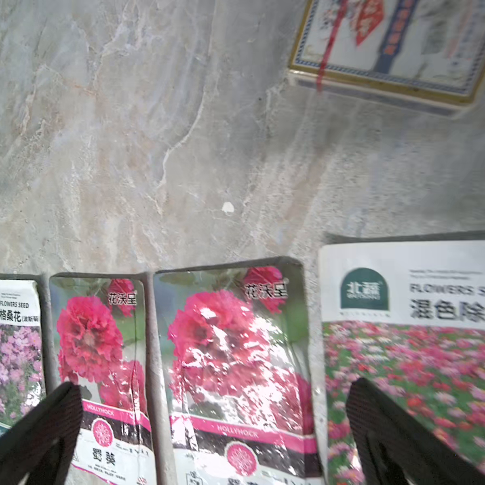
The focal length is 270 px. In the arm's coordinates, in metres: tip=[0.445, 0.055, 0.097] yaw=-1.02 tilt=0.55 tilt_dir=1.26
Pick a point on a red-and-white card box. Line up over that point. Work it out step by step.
Red-and-white card box: pixel (401, 49)
Spot straight below the gripper: (259, 312)
Error right in the image ≈ 0.071 m
Error up in the image ≈ 0.137 m
Image right, in the arm's axes = (cos(yaw), sin(yaw)) = (cos(-1.02), sin(-1.02)) = (0.523, -0.852)
Image up, in the arm's axes = (-sin(yaw), cos(yaw)) = (0.852, 0.523)
Move = error right × image right + error up × image up = 0.071 × (0.523, -0.852) + 0.137 × (0.852, 0.523) = (0.154, 0.011) m
Goal = tip + move = (0.445, 0.055) + (0.154, 0.011) = (0.599, 0.066) m
Distance to move = √(0.154² + 0.011²) = 0.154 m
Lined up before moving (within 0.02 m)? 0.154 ≥ 0.02, so no
